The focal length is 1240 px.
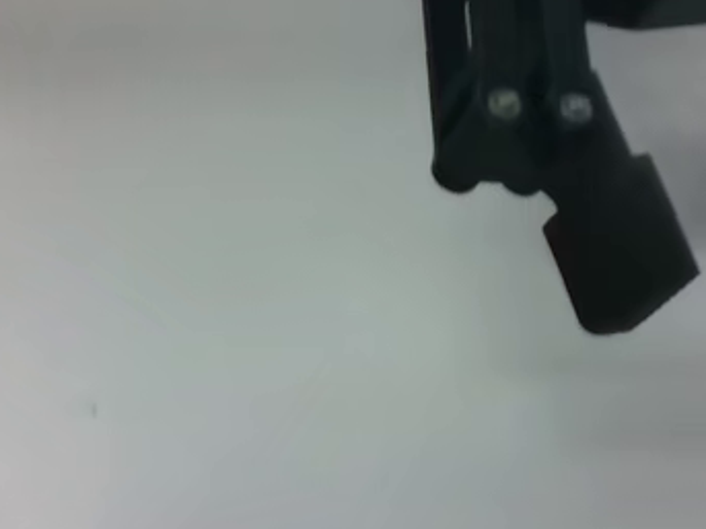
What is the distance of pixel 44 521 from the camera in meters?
0.260

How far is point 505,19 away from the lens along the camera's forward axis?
0.193 meters

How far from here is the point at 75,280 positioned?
32.3 centimetres

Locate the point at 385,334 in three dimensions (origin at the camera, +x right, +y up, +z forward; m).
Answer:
(0.008, -0.017, 0.300)

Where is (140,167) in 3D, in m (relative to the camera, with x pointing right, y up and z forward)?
(-0.061, 0.028, 0.362)

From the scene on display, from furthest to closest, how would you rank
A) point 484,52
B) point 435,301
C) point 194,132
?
point 194,132 → point 435,301 → point 484,52

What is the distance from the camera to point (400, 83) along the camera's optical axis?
15.28 inches

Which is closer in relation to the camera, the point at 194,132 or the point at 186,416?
the point at 186,416

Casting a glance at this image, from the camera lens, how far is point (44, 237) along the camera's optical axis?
0.338 m

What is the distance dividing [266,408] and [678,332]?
0.099m

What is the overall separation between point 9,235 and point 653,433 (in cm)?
17.9

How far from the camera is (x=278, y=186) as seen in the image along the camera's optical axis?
13.79 inches

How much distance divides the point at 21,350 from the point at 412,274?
3.87 inches

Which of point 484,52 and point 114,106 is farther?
point 114,106

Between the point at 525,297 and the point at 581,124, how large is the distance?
12.7cm

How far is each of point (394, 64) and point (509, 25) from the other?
0.207 metres

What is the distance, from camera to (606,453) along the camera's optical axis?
0.266m

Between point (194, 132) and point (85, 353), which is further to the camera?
point (194, 132)

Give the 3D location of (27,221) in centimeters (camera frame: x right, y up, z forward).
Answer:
(-8.9, 1.2, 34.4)

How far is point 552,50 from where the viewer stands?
0.611 ft

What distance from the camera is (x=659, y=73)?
1.255ft

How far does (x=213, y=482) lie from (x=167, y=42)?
0.197 metres

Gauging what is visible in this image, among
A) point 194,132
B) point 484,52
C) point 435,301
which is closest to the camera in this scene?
point 484,52
